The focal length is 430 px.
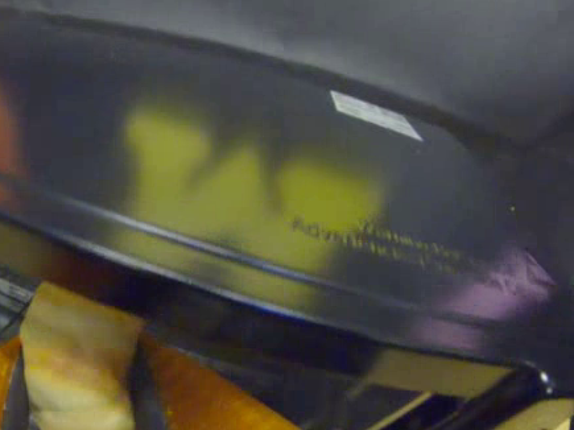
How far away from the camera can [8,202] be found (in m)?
0.077

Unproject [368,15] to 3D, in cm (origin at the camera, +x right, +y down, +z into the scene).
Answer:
(12.3, -24.7, 44.5)

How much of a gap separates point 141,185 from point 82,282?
34 mm

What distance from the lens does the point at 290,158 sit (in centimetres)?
14.9

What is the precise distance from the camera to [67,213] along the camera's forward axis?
82mm

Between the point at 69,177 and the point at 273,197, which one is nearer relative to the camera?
the point at 69,177

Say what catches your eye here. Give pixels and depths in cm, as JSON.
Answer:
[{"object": "food", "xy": [79, 373], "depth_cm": 11.5}, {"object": "oven", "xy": [231, 209], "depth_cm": 10.8}]

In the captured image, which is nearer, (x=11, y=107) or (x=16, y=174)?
(x=16, y=174)

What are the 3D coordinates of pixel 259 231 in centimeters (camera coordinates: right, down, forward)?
(-0.7, 0.4, 10.4)

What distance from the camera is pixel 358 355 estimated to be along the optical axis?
0.306ft

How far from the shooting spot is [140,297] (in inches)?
3.27

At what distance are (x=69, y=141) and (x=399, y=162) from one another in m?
0.140

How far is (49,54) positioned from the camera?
0.182 meters

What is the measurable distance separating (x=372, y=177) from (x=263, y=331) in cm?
9.2

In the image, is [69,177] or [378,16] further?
[378,16]

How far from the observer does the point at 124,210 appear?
0.091 m

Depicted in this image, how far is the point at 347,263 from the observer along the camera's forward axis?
107 millimetres

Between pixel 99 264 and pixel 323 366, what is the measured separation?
58 millimetres
